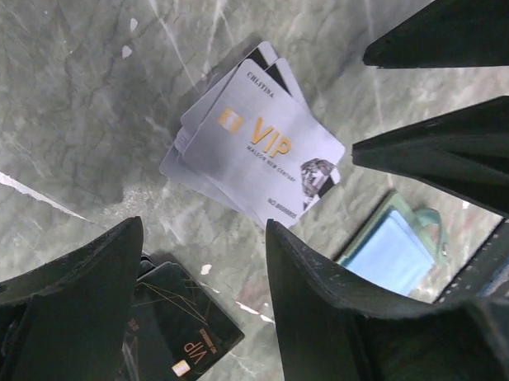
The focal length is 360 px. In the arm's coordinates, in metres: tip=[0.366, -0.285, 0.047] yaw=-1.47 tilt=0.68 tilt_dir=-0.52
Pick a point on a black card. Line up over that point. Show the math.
Black card: at (186, 344)
Going straight down, the gripper lands at: (177, 199)
Error right in the image ≈ 0.003 m
Error up in the image ≈ -0.092 m
Image right, in the arm's axes = (cos(yaw), sin(yaw)) = (cos(-1.47), sin(-1.47)) = (0.101, -0.995)
Image up, in the arm's axes = (-sin(yaw), cos(yaw)) = (0.995, 0.101)
Move = error right × image right + error up × image up = 0.003 × (0.101, -0.995) + (-0.092) × (0.995, 0.101) = (-0.091, -0.012) m
New position = tip + move = (0.366, -0.285) + (-0.091, -0.012) = (0.275, -0.297) m
Distance to move = √((-0.091)² + (-0.012)²) = 0.092 m
Lined up already (within 0.02 m)? 0.092 ≥ 0.02, so no
